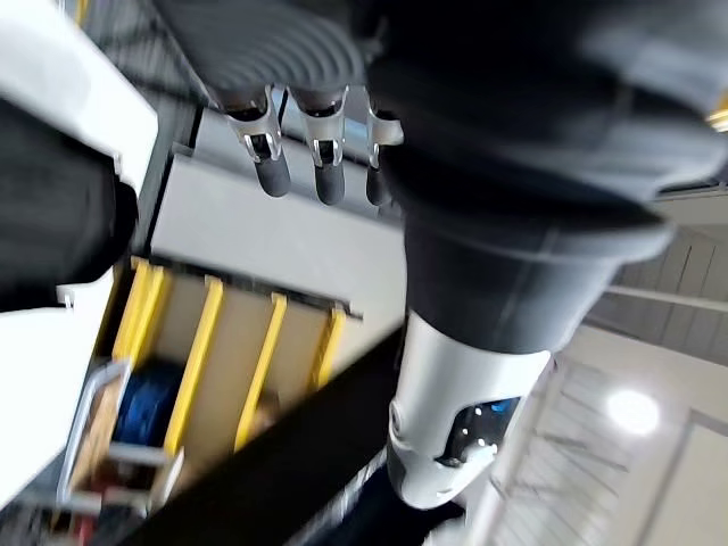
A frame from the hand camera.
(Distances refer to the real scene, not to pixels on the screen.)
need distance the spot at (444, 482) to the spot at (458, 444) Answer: Close to 0.02 m.
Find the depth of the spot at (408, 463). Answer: 0.10 m or so.
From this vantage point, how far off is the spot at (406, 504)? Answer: 0.16 m or so.
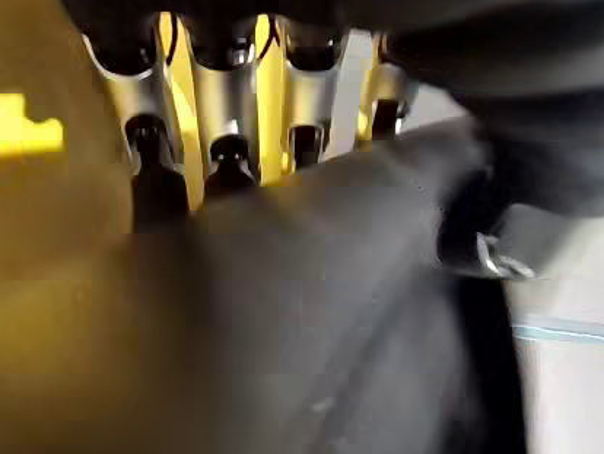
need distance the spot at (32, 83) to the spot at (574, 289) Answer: Close to 0.59 m.
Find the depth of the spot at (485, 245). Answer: 0.10 m or so.
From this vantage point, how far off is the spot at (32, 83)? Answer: 0.12 m or so.
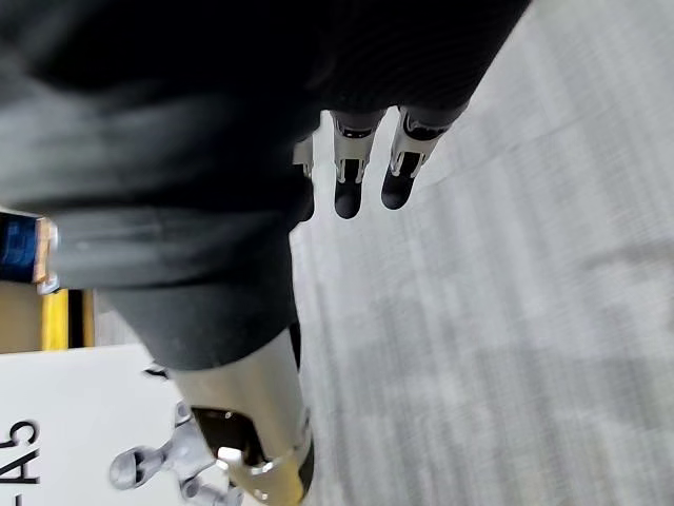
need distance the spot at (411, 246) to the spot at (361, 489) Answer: Close to 0.50 m.
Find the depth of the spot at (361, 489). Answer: 0.63 m or so.
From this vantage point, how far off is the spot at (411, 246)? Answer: 0.58 m or so.
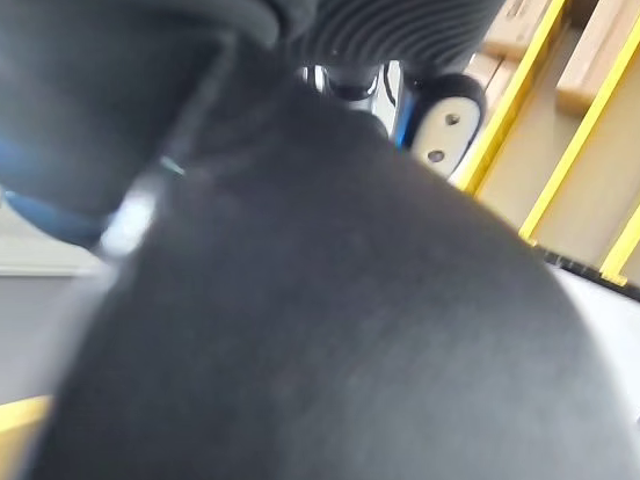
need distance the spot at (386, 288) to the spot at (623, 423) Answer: Close to 0.04 m.
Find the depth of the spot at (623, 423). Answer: 0.05 m or so.
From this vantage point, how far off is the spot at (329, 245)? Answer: 0.05 m or so.
